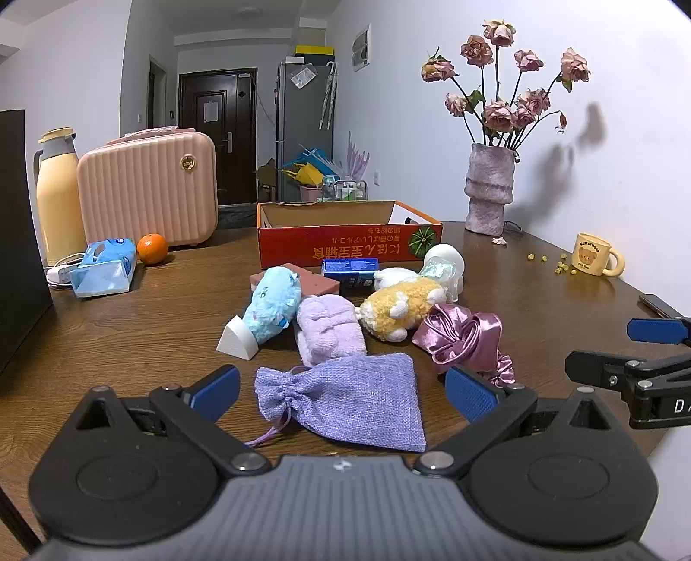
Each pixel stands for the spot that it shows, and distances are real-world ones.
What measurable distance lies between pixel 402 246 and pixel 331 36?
11.417 feet

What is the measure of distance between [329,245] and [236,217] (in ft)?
12.434

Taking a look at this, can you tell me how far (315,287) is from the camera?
401mm

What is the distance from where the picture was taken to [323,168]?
262.9cm

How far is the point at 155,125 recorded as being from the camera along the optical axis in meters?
3.198

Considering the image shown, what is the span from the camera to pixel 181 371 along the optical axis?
28.8 centimetres

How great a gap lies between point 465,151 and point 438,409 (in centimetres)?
119.0

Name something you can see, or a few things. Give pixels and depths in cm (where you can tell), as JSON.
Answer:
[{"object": "open orange cardboard box", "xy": [345, 252]}, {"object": "lilac towel", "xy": [329, 329], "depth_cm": 29.7}, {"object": "yellow plush", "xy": [400, 309], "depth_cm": 32.9}, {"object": "blue plush", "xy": [274, 305], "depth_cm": 30.9}, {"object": "yellow flask", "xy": [58, 196]}, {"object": "purple drawstring pouch", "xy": [345, 398], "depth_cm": 22.9}]

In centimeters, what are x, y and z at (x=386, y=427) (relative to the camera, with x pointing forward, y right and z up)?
(21.8, 3.1, -10.1)

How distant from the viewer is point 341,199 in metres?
2.209

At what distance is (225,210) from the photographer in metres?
4.480

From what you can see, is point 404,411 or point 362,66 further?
point 362,66

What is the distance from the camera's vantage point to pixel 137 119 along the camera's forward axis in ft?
7.818

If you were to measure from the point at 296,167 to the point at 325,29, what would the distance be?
6.358ft

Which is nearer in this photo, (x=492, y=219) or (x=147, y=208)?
(x=147, y=208)

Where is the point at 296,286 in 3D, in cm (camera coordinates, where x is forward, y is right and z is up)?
(33.0, -4.9, 0.2)

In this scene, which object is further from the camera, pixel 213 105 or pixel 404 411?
pixel 213 105

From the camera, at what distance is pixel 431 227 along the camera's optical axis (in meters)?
0.562
